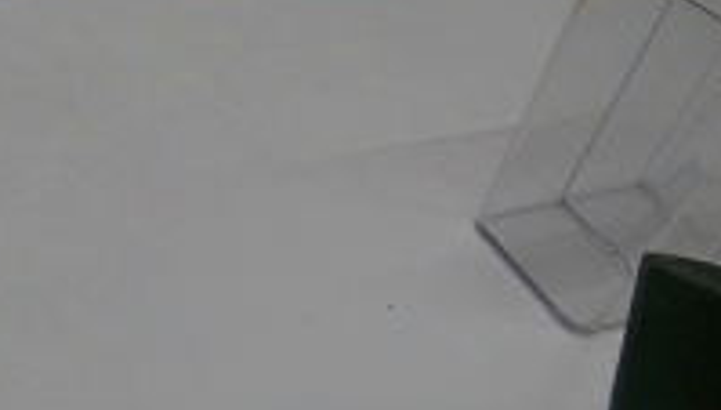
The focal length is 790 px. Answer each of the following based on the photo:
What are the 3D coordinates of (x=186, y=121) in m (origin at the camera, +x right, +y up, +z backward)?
(-0.068, 0.033, -0.306)

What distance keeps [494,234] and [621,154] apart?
59 millimetres

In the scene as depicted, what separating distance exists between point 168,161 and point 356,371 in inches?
4.29

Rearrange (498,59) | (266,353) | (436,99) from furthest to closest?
(498,59)
(436,99)
(266,353)

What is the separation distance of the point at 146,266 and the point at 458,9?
257mm

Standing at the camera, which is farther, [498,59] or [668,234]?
[498,59]

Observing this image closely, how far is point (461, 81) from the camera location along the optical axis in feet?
1.246

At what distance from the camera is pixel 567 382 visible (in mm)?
250

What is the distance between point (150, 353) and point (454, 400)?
8.9cm

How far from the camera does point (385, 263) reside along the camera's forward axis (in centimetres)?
27.1

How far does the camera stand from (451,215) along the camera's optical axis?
0.300 metres

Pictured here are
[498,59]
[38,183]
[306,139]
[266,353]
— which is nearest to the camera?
[266,353]

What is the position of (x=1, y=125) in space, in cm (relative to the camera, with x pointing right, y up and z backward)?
(-13.3, 3.1, -27.6)

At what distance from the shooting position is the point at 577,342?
266 mm

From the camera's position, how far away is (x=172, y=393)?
0.207 metres

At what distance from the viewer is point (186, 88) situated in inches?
12.73

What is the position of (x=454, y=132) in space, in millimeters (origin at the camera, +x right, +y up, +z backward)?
(37, 29, -346)

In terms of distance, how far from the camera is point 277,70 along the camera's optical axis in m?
0.351

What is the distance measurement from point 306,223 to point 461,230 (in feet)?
0.189

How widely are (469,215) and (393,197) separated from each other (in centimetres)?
2.8

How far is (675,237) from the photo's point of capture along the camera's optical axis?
248 mm

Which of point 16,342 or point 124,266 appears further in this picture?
point 124,266

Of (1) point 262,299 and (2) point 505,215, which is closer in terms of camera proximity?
(1) point 262,299
